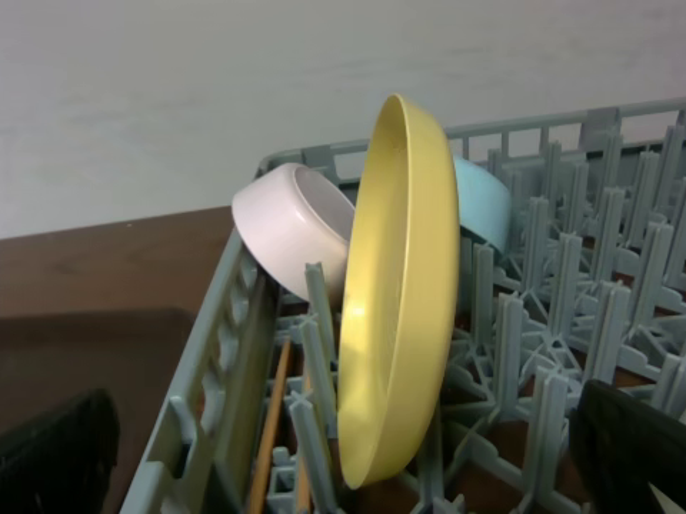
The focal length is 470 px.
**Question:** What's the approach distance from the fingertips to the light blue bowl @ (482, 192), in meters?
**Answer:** The light blue bowl @ (482, 192) is 0.250 m ahead.

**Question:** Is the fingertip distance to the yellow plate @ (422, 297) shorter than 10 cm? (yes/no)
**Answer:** yes

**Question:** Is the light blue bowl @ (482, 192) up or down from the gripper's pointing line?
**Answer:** To aim directly at the light blue bowl @ (482, 192), the end effector must shift, in its own frame, down.

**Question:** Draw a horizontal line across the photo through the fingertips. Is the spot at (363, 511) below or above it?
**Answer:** In the photo, the spot at (363, 511) is below the fingertips.

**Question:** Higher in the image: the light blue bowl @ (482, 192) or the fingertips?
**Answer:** The light blue bowl @ (482, 192) is higher in the image.

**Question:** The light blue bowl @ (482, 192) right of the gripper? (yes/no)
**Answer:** yes

